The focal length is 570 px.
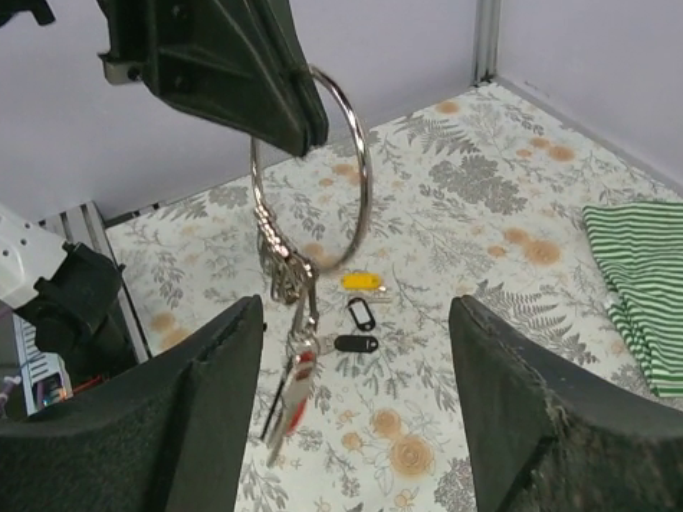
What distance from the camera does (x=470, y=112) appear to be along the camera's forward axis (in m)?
0.936

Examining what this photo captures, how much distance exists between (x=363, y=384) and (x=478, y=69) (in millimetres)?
708

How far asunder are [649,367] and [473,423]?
1.688 ft

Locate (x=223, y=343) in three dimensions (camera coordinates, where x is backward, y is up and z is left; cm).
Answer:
(-10.9, -1.7, 2.2)

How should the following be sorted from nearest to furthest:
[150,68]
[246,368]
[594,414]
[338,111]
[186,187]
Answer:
[594,414], [246,368], [150,68], [186,187], [338,111]

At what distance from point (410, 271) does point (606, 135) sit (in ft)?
1.389

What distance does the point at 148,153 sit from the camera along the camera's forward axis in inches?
33.34

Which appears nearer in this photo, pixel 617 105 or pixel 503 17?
pixel 617 105

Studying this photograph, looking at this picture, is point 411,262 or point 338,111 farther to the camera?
point 338,111

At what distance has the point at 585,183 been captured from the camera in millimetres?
782

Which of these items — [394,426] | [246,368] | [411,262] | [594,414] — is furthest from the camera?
[411,262]

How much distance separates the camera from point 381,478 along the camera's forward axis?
518 millimetres

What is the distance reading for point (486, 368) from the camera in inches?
4.23

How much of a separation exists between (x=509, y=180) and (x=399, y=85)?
0.308 m

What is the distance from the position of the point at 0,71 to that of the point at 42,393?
15.40 inches

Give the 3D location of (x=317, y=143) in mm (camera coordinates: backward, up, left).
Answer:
(-226, 45, 10)

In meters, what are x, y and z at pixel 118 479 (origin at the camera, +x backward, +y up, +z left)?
(-0.062, -0.024, 0.024)

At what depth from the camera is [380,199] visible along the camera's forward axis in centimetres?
79.8

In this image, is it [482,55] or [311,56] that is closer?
[311,56]

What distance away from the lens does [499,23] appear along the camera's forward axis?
97.7cm

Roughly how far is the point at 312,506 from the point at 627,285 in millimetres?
414

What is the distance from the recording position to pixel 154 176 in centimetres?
87.4

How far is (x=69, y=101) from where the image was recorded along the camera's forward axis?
2.449ft
